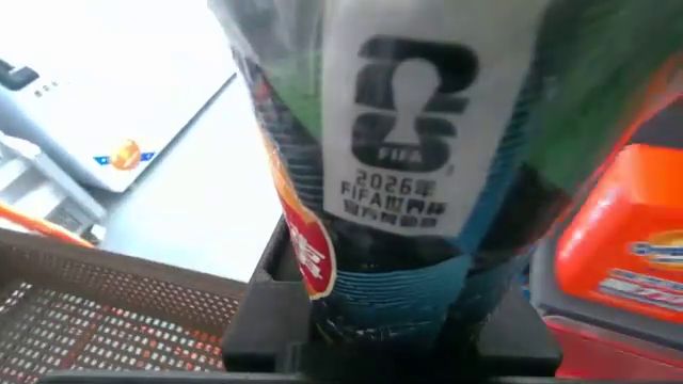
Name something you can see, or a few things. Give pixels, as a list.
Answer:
- can [411, 160]

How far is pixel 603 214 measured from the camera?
172mm

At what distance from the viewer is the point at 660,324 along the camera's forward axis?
0.194 metres

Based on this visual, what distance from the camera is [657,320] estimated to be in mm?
192

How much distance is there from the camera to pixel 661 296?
0.589ft

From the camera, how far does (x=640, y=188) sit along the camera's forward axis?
15.9cm

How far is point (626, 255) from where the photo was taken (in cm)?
17.3
